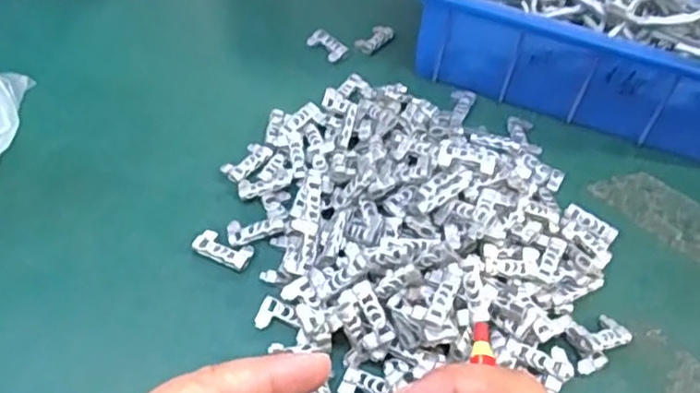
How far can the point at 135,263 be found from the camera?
0.339 meters

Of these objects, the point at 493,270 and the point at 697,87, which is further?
the point at 697,87

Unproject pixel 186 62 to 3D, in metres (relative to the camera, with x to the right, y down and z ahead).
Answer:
(-0.112, -0.092, 0.446)

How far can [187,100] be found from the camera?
423mm

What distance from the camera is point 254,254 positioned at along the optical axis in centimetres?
34.3

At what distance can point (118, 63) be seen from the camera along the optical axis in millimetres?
436

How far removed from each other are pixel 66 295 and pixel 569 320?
252 millimetres

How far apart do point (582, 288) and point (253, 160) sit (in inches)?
7.68

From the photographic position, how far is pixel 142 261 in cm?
34.0

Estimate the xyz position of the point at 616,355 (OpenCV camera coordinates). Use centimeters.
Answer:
(13.3, 8.0, 32.5)

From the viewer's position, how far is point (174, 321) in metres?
0.322

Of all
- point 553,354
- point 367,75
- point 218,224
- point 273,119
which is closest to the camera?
point 553,354

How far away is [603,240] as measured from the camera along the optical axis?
1.188 feet

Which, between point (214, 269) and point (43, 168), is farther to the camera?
point (43, 168)

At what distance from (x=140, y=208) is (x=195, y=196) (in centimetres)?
3.0

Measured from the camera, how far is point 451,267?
314mm

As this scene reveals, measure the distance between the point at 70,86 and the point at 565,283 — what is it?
12.77 inches

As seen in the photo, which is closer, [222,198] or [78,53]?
[222,198]

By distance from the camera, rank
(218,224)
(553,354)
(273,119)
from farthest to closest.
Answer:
(273,119) > (218,224) > (553,354)

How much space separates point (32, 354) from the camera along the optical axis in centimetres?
30.2

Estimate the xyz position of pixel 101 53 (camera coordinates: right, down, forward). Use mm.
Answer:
(-169, -97, 441)

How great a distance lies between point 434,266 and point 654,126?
196 mm

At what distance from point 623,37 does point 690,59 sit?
41 mm
